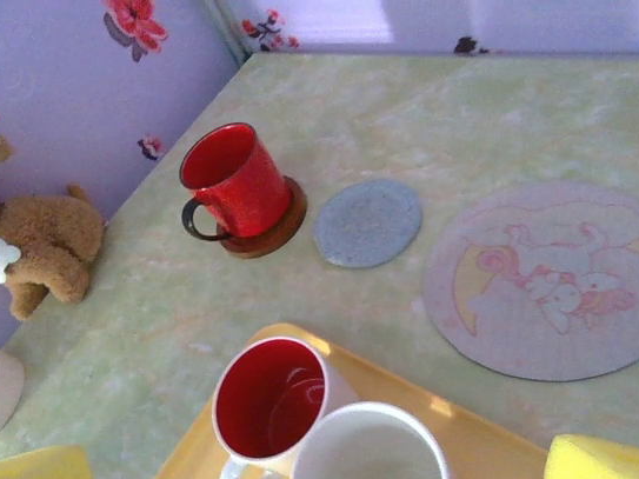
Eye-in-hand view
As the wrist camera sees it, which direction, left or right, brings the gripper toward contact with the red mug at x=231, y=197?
left
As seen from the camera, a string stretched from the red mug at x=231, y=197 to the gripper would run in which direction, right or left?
right
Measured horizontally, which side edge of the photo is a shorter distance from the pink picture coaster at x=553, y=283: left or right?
right
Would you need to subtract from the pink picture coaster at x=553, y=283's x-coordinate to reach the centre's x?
yes
